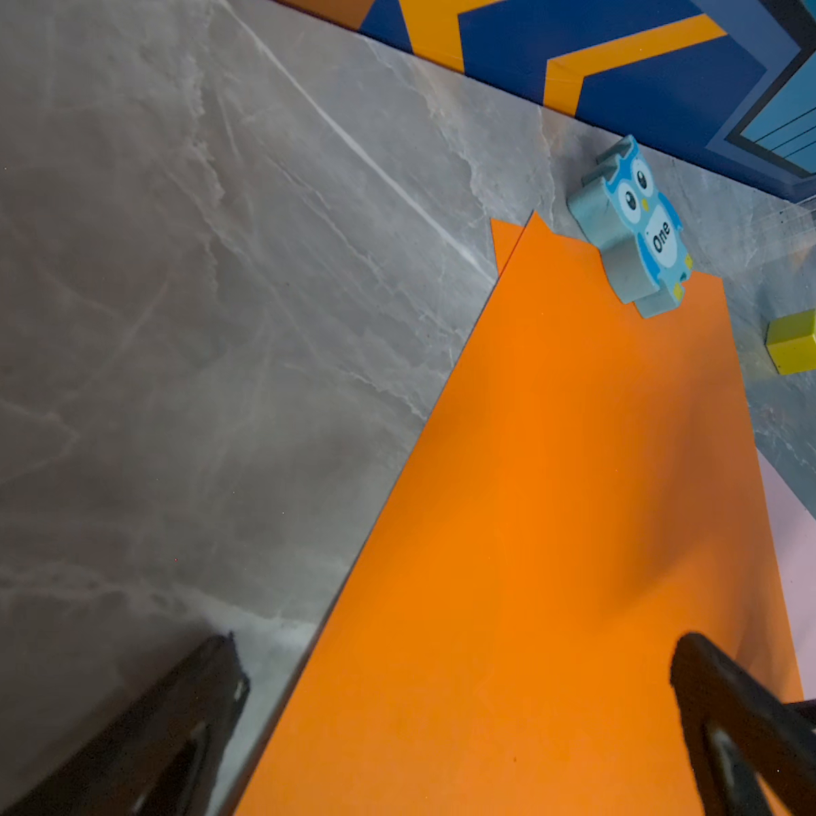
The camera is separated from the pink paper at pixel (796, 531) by 320 millimetres.
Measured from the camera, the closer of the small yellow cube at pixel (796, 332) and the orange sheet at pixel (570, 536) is the orange sheet.
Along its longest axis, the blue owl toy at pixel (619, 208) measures 72 millimetres.
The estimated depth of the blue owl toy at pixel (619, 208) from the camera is 198 millimetres.
